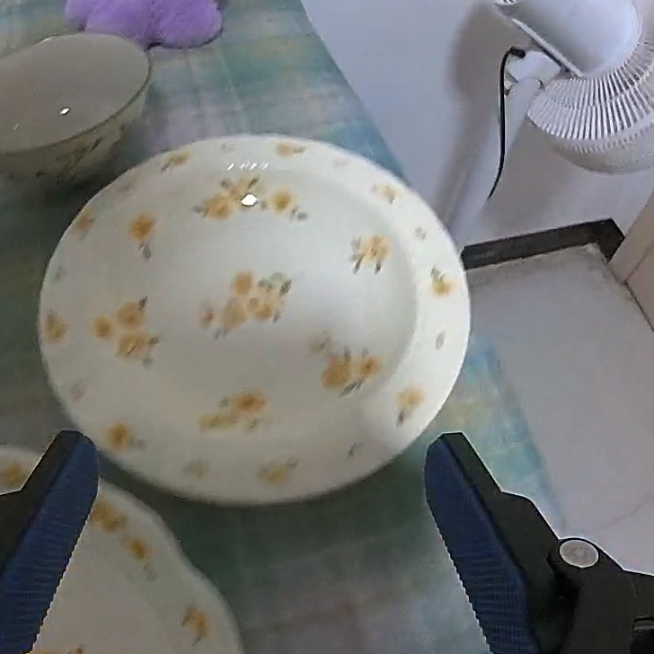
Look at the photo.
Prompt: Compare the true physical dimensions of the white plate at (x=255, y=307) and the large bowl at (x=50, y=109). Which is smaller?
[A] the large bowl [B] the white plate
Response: [A]

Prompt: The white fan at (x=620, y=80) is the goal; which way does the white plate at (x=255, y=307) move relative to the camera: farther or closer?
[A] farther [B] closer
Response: [A]

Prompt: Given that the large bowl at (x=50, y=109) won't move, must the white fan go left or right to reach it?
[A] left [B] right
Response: [A]

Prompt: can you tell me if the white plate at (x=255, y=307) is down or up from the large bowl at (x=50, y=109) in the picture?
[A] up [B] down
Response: [B]

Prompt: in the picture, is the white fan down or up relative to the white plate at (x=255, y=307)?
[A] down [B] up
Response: [B]

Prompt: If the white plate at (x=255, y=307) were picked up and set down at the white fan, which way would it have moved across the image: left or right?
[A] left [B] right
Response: [B]

